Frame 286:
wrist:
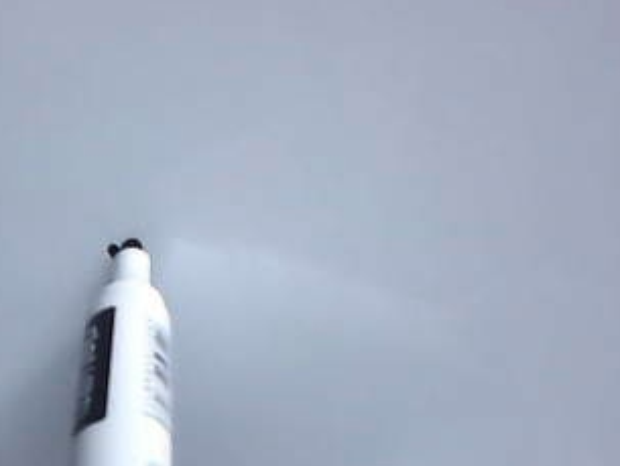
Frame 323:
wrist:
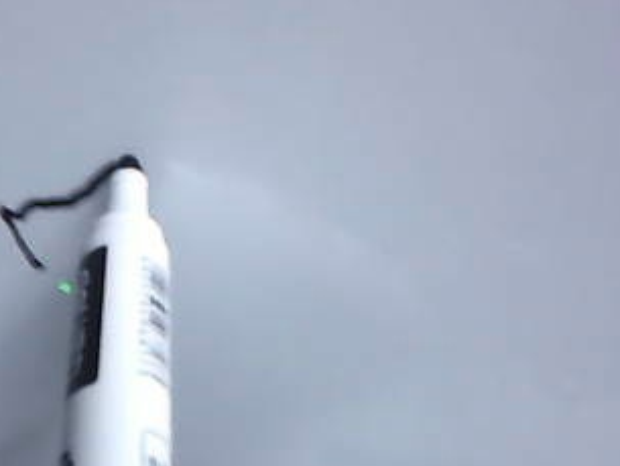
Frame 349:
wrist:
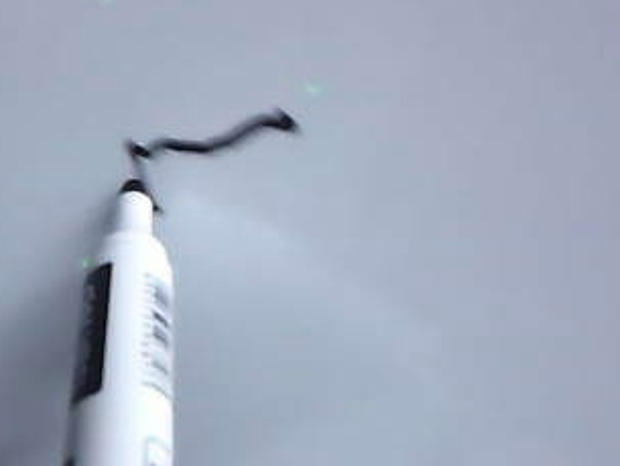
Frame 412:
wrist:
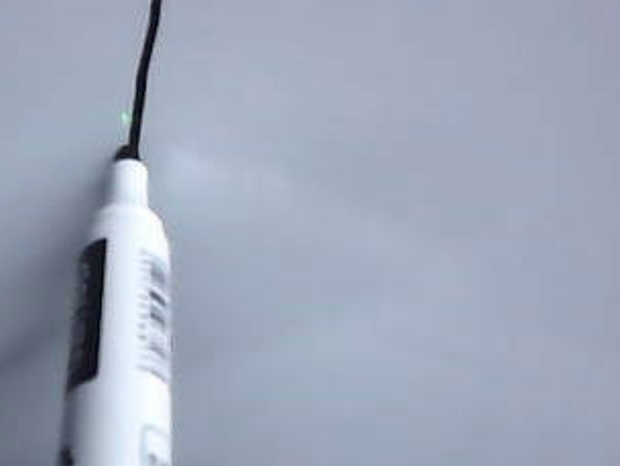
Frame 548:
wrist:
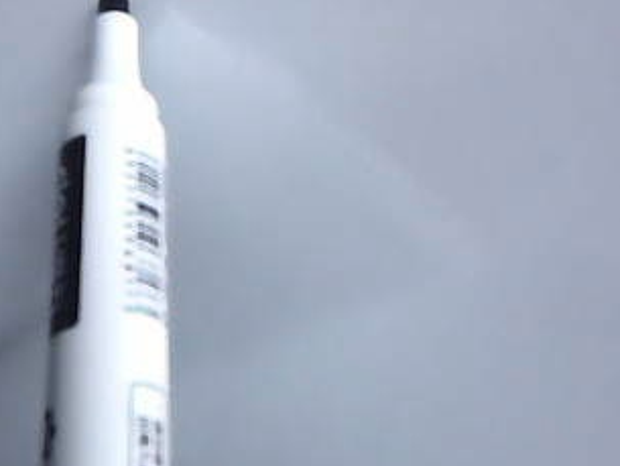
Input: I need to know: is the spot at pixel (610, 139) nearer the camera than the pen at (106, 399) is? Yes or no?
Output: no
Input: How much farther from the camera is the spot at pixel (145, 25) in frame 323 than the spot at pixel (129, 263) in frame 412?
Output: 2.6 cm
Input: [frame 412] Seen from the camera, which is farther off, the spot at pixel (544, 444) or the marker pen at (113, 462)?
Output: the spot at pixel (544, 444)
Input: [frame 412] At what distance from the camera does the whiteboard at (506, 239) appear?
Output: 14.7 cm
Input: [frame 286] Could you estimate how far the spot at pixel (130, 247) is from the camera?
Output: 16.6 cm
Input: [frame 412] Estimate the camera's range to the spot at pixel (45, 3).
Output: 16.4 cm
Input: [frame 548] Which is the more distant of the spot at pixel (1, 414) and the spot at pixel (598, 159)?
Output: the spot at pixel (1, 414)
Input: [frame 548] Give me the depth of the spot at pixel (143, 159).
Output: 11.2 cm
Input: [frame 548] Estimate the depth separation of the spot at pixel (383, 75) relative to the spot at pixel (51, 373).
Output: 3.1 cm
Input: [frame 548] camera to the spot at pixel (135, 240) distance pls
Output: 10.5 cm
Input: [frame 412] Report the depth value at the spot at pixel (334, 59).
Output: 14.9 cm
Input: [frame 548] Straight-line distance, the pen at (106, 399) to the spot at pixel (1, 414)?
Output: 9.5 cm
